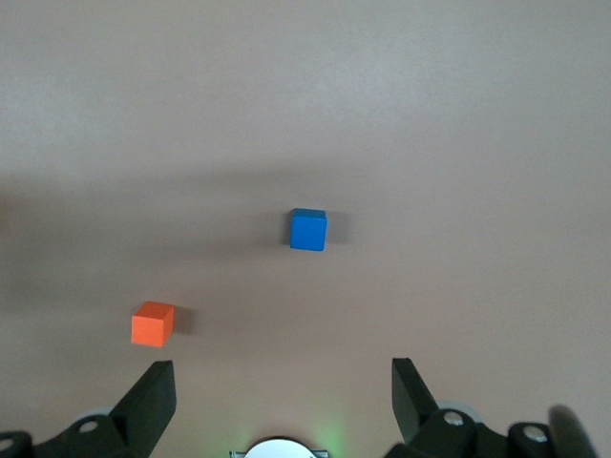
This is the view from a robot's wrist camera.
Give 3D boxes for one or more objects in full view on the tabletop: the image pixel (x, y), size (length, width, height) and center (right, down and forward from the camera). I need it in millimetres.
- blue cube: [308, 226]; [55, 48, 49]; [5, -4, 552] mm
- orange cube: [152, 324]; [53, 53, 53]; [-245, 152, 601] mm

